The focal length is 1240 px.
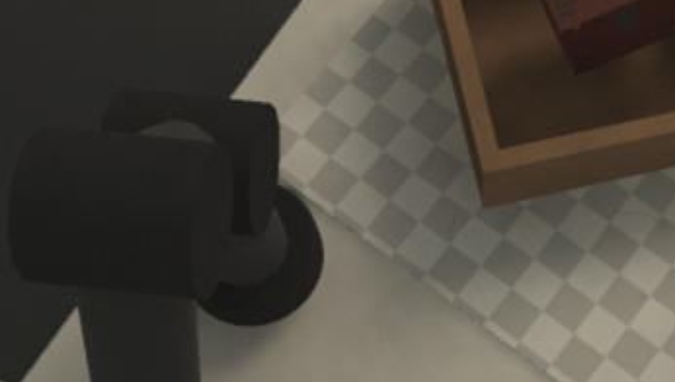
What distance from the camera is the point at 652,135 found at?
80.9cm

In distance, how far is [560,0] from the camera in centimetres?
81.5

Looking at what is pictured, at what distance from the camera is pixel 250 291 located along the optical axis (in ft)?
2.785

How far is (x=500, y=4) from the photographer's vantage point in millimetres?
932

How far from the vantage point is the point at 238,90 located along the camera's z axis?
93.8cm

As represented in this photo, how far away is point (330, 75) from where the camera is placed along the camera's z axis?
3.055 feet
